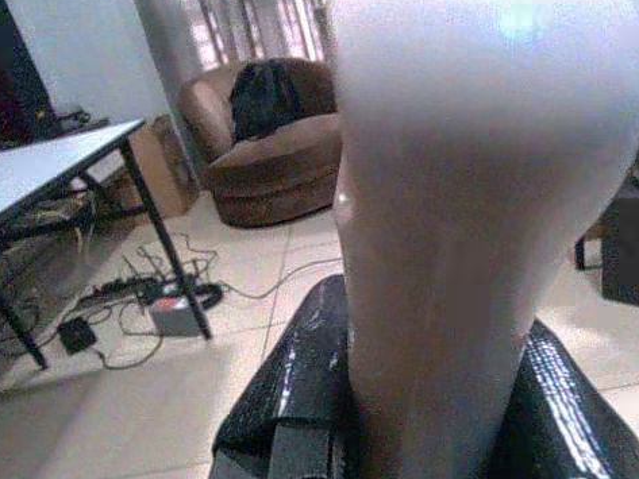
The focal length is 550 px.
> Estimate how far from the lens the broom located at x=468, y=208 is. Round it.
2 inches
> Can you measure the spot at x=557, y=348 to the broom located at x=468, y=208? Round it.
1 inch
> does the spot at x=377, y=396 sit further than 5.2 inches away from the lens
no
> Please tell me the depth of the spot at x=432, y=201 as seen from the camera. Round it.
2 inches
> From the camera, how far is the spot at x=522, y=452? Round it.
2 inches
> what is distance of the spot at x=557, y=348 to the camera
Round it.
3 inches
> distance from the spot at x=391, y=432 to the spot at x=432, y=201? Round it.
1 inch
